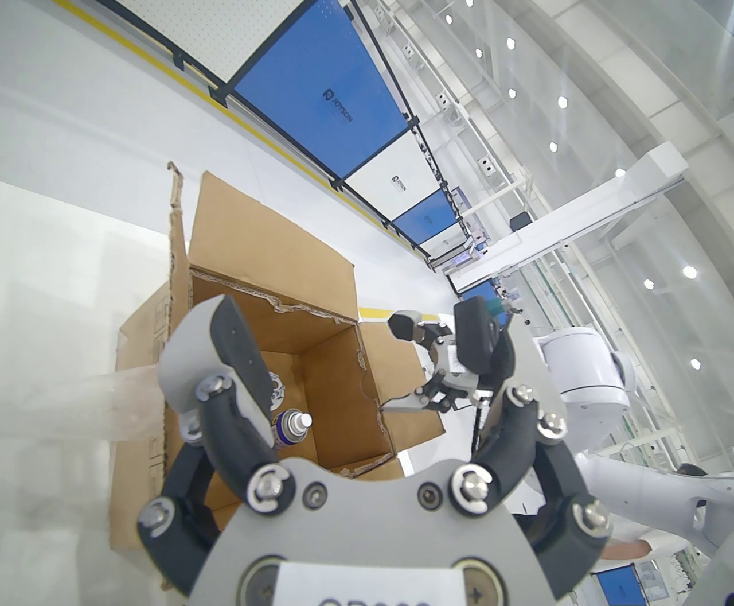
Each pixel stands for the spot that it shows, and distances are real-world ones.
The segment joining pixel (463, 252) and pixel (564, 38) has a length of 4.79 metres.
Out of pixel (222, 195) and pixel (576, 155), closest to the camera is pixel (222, 195).
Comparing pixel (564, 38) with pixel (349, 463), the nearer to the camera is pixel (349, 463).
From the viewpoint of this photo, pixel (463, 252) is 6.09 metres away.
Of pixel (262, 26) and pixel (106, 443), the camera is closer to pixel (106, 443).
